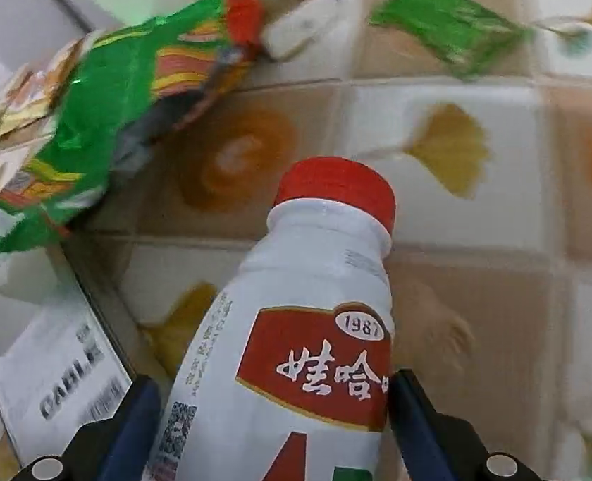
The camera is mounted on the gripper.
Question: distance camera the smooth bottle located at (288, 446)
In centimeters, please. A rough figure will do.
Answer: From the viewpoint of this photo, the smooth bottle located at (288, 446) is 9 cm away.

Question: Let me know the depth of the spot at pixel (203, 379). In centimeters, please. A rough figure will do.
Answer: From the viewpoint of this photo, the spot at pixel (203, 379) is 10 cm away.

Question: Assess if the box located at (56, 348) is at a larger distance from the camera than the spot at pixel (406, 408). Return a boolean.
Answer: True

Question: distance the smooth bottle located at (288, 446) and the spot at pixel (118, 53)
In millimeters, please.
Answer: Taking depth into account, the smooth bottle located at (288, 446) and the spot at pixel (118, 53) are 294 mm apart.

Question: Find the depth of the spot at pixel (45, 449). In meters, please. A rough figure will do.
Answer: From where the picture was taken, the spot at pixel (45, 449) is about 0.15 m away.

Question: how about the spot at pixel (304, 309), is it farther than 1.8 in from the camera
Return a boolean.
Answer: True

